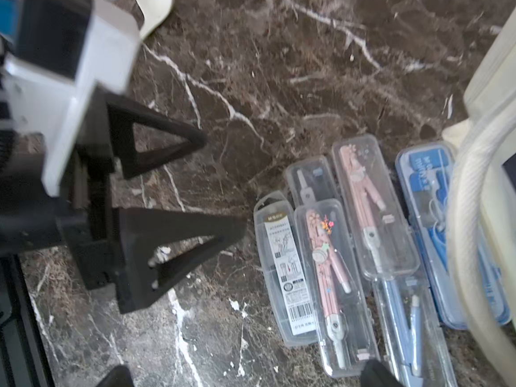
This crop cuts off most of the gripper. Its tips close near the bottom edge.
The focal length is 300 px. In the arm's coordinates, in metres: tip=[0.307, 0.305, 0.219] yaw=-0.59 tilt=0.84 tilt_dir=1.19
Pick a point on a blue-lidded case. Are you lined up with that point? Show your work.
Blue-lidded case: pixel (425, 163)
Where the gripper would land if it went straight down: (293, 344)
Gap right in the image ≈ 0.133 m
Gap up in the image ≈ 0.152 m
Image right, in the arm's axes = (cos(yaw), sin(yaw)) = (cos(-0.59), sin(-0.59)) = (0.831, -0.556)
Image up, in the arm's axes = (-sin(yaw), cos(yaw)) = (0.556, 0.831)
Move = gap right × image right + gap up × image up = 0.133 × (0.831, -0.556) + 0.152 × (0.556, 0.831) = (0.195, 0.052) m
Goal = tip + move = (0.307, 0.305) + (0.195, 0.052) = (0.502, 0.357) m
Length of the move = √(0.195² + 0.052²) = 0.202 m
Lined up (within 0.02 m)? 0.202 ≥ 0.02, so no
